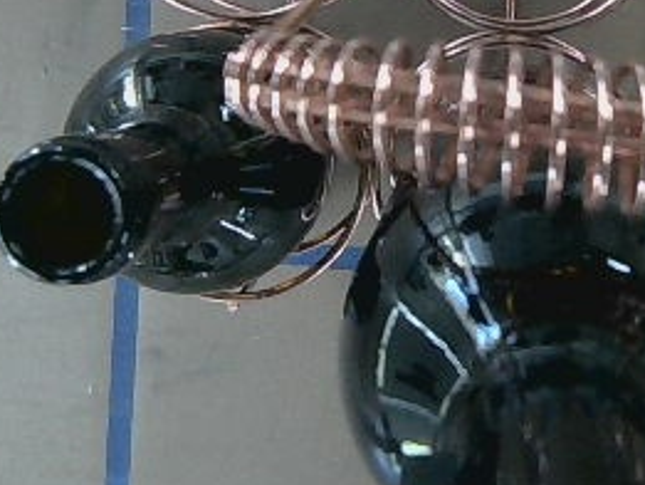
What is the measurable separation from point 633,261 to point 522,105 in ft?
0.19

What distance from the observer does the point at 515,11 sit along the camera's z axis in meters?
0.44

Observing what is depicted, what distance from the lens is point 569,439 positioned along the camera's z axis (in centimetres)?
14.6

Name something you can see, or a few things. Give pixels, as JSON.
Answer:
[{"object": "twisted-wire handle", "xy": [589, 132]}, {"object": "glossy near-black glass wine bottle", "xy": [537, 337]}]

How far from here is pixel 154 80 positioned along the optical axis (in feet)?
0.98

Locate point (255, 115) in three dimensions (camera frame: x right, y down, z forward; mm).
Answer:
(-9, -16, 149)

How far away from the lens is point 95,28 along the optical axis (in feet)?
1.54

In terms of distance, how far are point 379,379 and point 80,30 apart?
12.52 inches

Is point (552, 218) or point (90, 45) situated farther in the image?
point (90, 45)

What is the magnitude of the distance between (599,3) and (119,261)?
0.888 ft

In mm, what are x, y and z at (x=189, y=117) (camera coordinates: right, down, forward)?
(-32, -30, 278)

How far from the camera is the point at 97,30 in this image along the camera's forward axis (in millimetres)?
471

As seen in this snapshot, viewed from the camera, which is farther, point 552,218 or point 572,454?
point 552,218

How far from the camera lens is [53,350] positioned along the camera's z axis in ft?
1.66

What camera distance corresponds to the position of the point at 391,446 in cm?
19.2

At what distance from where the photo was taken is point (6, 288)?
50.3 centimetres

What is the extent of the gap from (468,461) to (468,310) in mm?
31

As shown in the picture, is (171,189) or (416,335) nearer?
(416,335)
